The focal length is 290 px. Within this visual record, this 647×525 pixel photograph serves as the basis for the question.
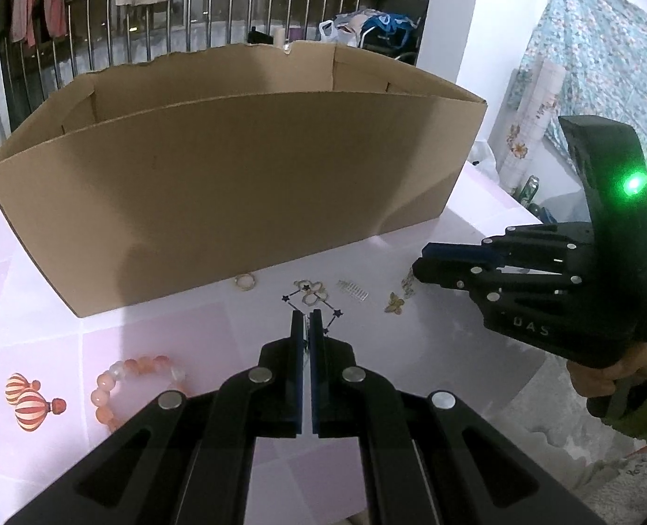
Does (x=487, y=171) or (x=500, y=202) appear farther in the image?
(x=487, y=171)

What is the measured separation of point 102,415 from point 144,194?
0.117 m

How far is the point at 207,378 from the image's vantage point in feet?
0.427

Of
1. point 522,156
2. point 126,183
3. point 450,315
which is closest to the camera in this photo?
point 126,183

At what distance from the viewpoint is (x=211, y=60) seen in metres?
0.233

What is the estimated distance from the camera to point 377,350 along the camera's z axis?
0.155m

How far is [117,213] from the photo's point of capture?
0.105m

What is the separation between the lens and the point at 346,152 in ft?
0.469

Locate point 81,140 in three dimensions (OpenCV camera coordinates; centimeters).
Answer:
(-9.2, -4.6, 7.3)

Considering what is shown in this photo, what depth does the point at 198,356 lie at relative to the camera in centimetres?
13.8

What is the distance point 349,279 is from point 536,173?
5.394 ft

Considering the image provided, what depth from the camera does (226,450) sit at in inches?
2.12

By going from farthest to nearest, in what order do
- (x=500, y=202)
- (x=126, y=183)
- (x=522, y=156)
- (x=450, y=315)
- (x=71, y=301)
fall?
(x=522, y=156) > (x=500, y=202) > (x=450, y=315) > (x=71, y=301) > (x=126, y=183)

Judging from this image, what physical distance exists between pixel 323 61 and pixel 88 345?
0.366 m

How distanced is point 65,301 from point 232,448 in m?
0.148

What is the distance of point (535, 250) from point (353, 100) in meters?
0.145

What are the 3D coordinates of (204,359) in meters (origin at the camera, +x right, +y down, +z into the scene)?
(-0.062, 0.052, 0.137)

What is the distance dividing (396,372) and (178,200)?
0.141m

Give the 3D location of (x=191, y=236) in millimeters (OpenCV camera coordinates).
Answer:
(-67, -13, 136)

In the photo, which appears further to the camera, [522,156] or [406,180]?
[522,156]

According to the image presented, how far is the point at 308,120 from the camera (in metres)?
0.118

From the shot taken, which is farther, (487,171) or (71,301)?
(487,171)

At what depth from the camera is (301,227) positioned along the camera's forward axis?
171 millimetres
